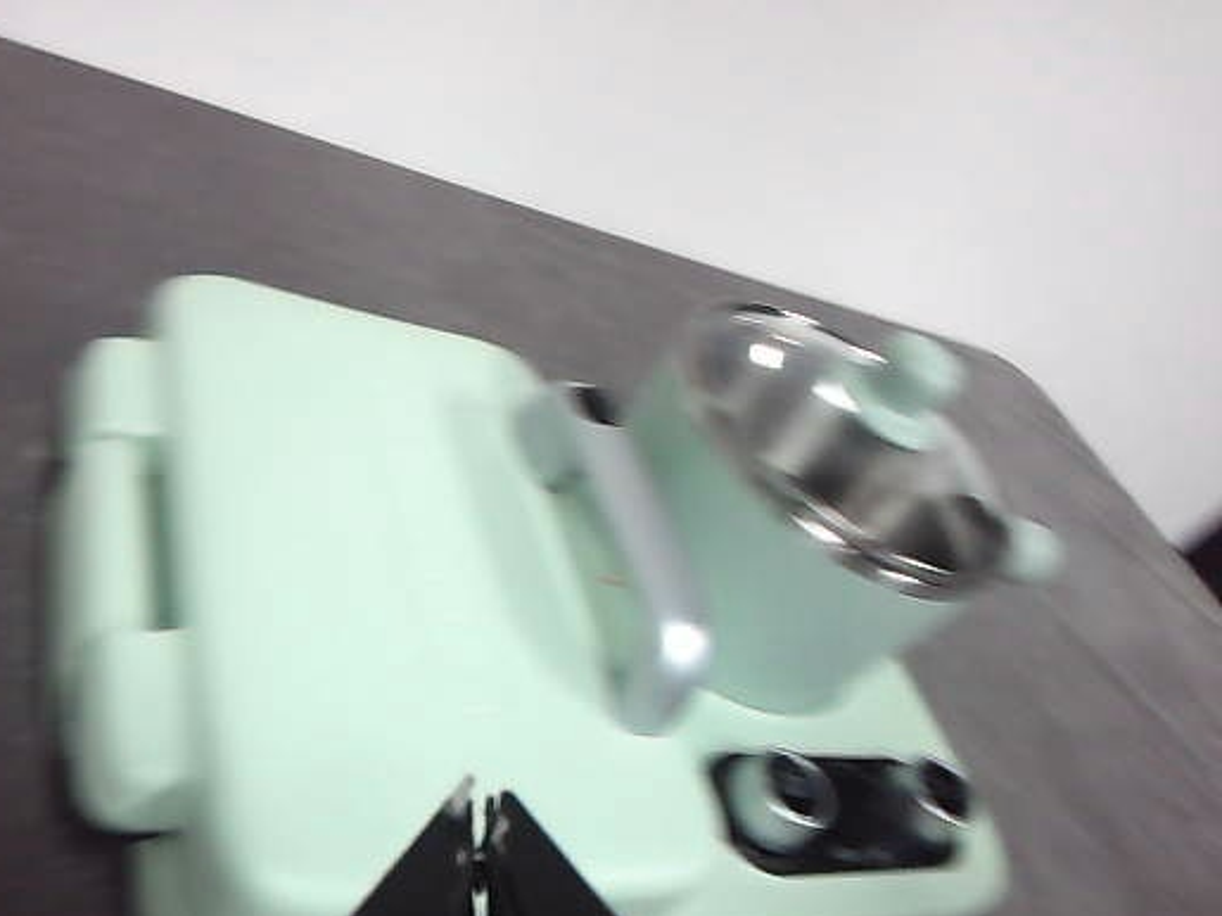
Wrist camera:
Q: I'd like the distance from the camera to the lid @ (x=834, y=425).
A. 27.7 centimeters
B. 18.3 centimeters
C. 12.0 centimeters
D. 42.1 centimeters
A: D.
